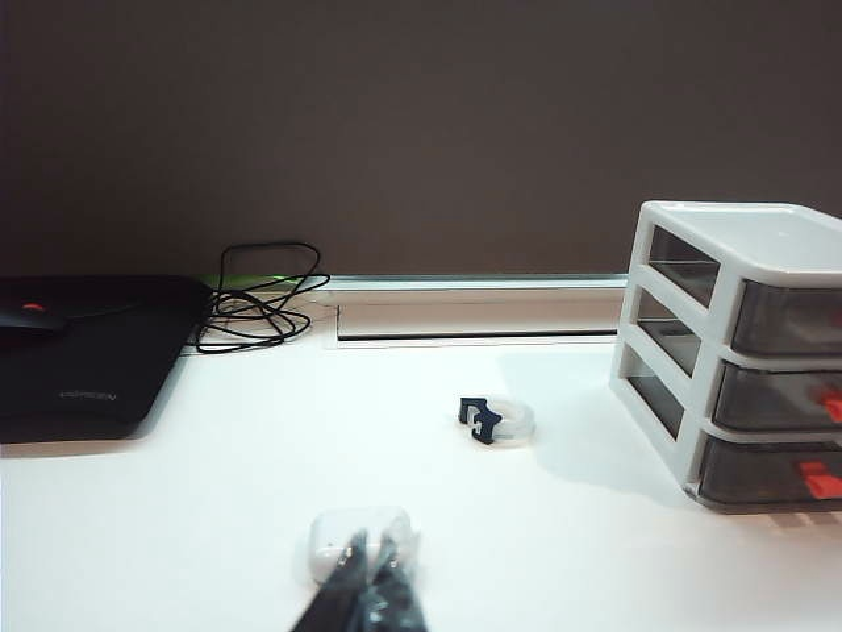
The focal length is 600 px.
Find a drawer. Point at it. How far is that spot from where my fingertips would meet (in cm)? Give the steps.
Where the fingertips would meet: pixel (373, 557), depth ≈ 9.5 cm
Drawer: pixel (758, 400), depth ≈ 35.6 cm
Forward = object depth − fingertip depth = 35.6 − 9.5 = 26.1 cm
Right of the fingertips ≈ 20.3 cm
Down from the fingertips ≈ 1.1 cm
Distance = √(forward² + right² + down²) = √(26.1² + 20.3² + 1.1²) = 33.1 cm
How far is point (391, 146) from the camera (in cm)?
64.9
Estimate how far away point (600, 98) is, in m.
0.647
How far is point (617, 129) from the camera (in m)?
0.663
